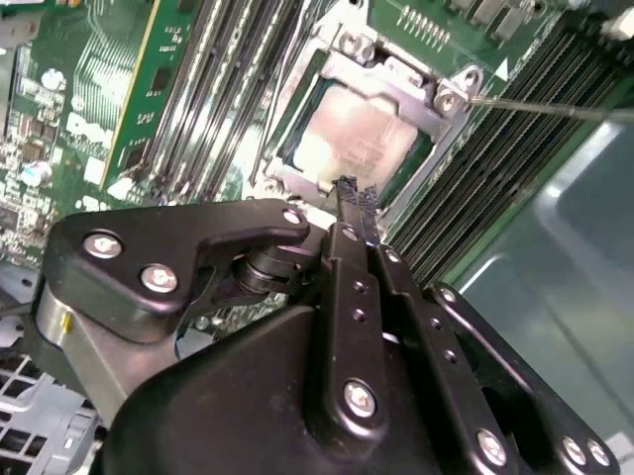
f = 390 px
Question: Between the silvery cpu cover @ column 420, row 98 and the surface at column 334, row 349, which is at greater depth?
Answer: silvery cpu cover @ column 420, row 98

Question: I'd like to know the distance between the silvery cpu cover @ column 420, row 98 and the thin silvery lever rod @ column 555, row 106. [millimeters]
Answer: 60

Question: What's the depth to the surface at column 212, row 239? [millimeters]
Answer: 88

Question: What's the depth of the thin silvery lever rod @ column 555, row 106 in this frame? [millimeters]
Answer: 165

Question: Tell me the distance between the camera and the surface at column 475, row 95. [millimeters]
Answer: 163

Question: The surface at column 427, row 171 nearer to the lens than the surface at column 446, row 322? Return a boolean.
Answer: false

